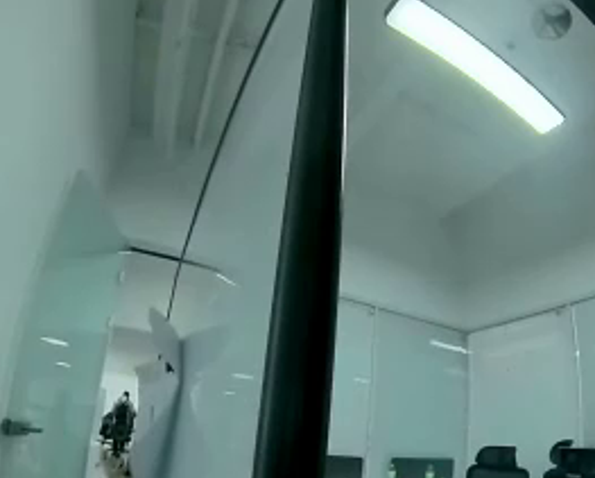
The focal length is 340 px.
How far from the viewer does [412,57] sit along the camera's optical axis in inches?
90.64

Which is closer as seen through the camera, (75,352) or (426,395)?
(75,352)

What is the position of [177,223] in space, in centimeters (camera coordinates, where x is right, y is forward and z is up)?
(-92.6, 263.5, 14.9)

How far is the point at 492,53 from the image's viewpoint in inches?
59.31

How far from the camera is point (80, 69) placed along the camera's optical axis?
152.5cm

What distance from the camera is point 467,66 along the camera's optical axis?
62.92 inches

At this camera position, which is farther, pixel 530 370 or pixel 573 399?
pixel 530 370

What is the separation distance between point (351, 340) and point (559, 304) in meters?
1.864

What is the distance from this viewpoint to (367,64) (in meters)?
2.420

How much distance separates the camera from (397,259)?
335.3cm

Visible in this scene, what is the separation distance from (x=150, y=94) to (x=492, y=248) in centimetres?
344.7

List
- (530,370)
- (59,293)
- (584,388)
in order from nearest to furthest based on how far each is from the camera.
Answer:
(59,293)
(584,388)
(530,370)

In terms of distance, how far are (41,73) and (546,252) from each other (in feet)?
12.186

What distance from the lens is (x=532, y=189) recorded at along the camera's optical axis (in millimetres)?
3142

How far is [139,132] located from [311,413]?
10.670 ft

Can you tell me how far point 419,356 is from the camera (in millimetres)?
2982

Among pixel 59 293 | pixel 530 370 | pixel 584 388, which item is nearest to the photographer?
pixel 59 293

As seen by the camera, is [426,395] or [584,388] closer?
[584,388]

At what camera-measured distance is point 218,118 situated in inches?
112.63

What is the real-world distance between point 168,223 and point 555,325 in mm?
3323

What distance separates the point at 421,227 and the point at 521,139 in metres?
1.341

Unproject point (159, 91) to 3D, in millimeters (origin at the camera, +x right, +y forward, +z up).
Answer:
(-953, 2390, 1088)

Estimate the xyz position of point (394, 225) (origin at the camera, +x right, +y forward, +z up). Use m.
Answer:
(0.994, 3.542, 0.161)
